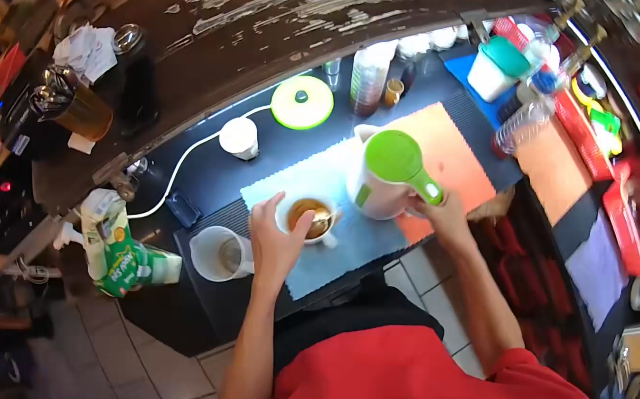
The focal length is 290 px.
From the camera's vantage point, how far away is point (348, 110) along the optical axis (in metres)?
0.749

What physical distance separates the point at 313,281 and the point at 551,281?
879 millimetres

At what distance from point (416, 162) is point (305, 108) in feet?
1.232

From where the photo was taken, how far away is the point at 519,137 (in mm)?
644

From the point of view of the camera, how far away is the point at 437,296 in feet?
4.653

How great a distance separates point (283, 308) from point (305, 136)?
420 mm

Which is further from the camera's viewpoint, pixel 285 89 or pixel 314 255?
pixel 285 89

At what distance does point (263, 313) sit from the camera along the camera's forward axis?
379 millimetres

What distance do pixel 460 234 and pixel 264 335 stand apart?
32.9 centimetres

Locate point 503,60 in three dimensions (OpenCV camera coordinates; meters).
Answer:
(0.481, -0.369, 0.594)

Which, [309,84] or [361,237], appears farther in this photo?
[309,84]

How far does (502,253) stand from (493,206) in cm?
57.0

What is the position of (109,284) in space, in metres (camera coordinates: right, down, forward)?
(-0.362, 0.144, 0.388)

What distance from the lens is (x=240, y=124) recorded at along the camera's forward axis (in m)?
0.638

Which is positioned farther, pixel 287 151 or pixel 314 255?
pixel 287 151

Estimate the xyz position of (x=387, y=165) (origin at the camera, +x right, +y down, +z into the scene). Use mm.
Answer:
(108, -54, 458)

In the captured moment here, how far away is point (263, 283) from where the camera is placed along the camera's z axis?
0.391 m

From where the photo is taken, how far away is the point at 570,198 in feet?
2.225

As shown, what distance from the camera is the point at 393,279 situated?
4.810 feet

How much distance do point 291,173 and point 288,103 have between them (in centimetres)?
19.0

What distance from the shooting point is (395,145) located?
0.459m
